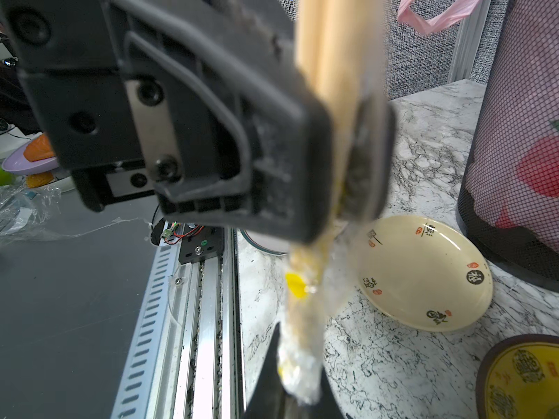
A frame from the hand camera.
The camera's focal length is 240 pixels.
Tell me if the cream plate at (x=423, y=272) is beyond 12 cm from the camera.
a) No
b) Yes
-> b
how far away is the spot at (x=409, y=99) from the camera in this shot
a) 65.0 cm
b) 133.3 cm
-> a
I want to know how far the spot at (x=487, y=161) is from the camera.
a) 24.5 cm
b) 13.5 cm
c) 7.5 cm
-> a
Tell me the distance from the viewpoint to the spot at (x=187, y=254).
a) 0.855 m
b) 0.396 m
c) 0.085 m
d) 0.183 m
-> b
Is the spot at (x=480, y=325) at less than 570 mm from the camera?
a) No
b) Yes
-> b
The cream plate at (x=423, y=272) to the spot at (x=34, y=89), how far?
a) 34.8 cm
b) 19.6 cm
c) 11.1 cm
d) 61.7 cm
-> a
